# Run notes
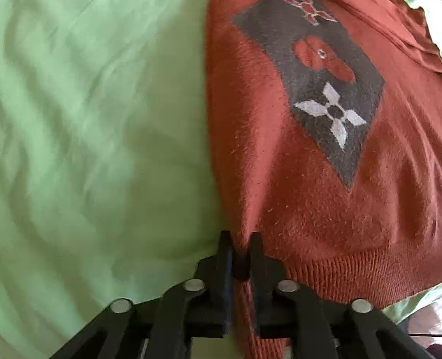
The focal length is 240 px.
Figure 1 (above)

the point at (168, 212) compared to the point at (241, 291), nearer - the point at (241, 291)
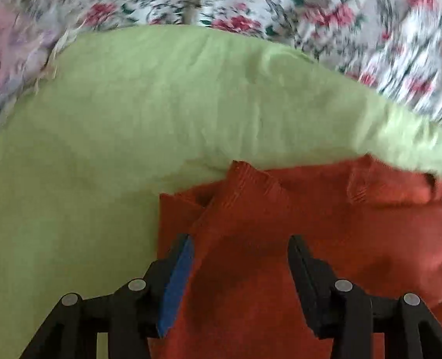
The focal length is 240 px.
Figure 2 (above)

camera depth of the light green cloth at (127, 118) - 0.18 metres
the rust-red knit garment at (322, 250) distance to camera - 0.17 metres
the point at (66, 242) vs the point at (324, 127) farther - the point at (324, 127)
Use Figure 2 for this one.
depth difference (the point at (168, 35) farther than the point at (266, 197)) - 0.04 metres
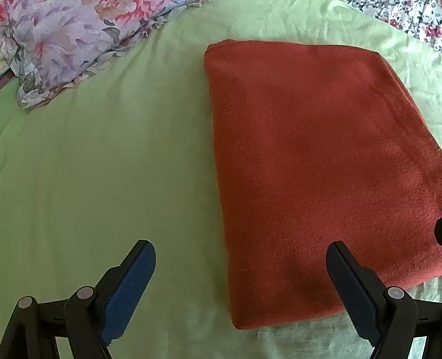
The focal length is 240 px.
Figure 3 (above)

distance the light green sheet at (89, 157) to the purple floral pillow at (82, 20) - 0.23 metres
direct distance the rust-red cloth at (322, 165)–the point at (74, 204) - 0.22 metres
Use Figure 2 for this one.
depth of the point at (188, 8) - 0.20 metres
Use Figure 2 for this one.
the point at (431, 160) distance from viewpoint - 0.24 metres
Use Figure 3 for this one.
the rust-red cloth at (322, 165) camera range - 0.17 metres
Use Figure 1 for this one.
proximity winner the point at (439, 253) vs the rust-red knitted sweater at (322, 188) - the rust-red knitted sweater at (322, 188)
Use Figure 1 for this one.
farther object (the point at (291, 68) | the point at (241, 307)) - the point at (291, 68)
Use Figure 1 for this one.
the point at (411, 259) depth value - 0.14 metres
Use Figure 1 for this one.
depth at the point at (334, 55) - 0.16 metres
